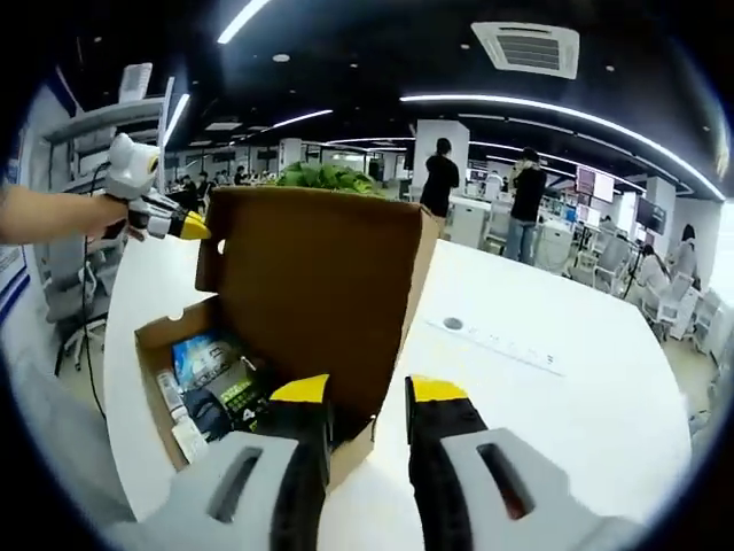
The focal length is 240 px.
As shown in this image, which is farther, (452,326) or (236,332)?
(452,326)

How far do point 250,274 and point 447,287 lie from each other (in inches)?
18.73

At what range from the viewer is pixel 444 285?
60.9 centimetres

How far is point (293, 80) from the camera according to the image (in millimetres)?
2935

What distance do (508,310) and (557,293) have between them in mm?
281

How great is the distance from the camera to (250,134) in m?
5.214

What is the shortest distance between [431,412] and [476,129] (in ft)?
21.083

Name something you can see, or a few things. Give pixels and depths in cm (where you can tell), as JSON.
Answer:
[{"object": "small round disc", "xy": [452, 325], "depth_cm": 44.2}, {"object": "brown cardboard shoe box", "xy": [151, 344]}, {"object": "long pale strip", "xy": [505, 344], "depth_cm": 38.2}]

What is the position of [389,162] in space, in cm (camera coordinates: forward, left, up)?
(541.5, -52.2, 263.7)

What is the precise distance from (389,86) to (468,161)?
301.3cm

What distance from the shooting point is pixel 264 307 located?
26.0cm

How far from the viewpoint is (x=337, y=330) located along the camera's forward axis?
206 millimetres

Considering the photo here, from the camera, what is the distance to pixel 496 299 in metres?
0.546

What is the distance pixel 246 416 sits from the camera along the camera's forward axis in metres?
0.182

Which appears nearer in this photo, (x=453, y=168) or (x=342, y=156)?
(x=453, y=168)

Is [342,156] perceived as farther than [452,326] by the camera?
Yes

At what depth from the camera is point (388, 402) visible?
276 mm

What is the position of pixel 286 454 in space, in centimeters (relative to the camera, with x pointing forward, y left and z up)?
(5.1, 2.3, -5.1)
